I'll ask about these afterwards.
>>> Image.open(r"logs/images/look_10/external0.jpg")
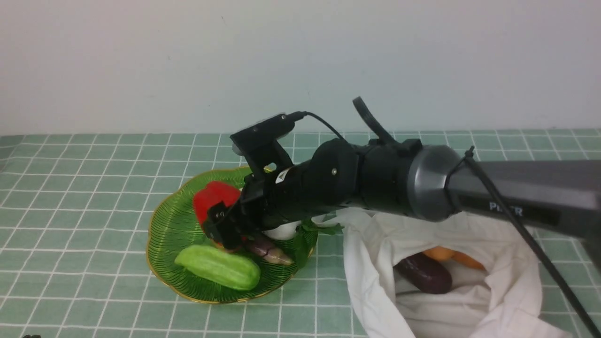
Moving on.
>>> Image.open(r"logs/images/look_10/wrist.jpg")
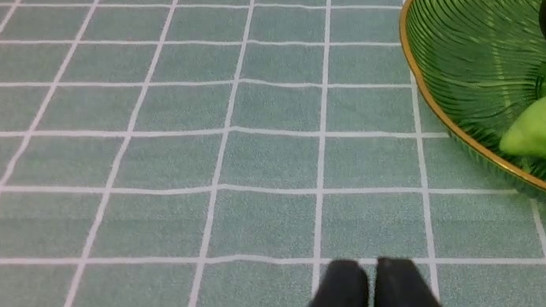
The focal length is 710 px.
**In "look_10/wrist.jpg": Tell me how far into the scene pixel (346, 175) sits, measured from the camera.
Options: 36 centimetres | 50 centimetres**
36 centimetres

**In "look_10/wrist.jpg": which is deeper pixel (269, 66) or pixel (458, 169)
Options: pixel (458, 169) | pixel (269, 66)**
pixel (269, 66)

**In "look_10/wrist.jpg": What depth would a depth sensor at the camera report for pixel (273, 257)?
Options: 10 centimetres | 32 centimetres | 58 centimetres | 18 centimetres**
32 centimetres

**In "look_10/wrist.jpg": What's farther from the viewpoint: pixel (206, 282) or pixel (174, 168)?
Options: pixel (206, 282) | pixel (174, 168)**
pixel (174, 168)

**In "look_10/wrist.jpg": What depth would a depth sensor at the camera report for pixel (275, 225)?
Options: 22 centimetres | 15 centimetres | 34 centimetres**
34 centimetres

